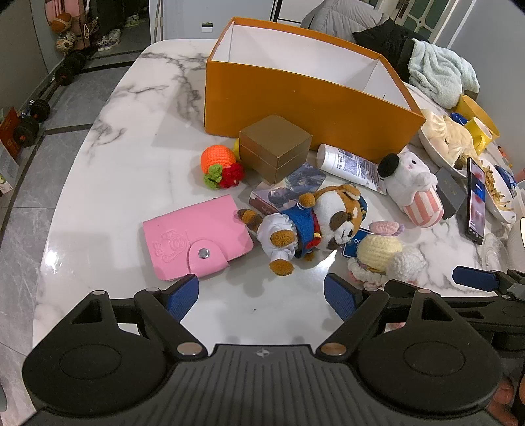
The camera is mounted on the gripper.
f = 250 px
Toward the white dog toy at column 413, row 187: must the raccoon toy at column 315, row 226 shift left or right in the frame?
right

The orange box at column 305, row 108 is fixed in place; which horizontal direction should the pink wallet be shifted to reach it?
right

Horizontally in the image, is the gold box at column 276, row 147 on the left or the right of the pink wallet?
right

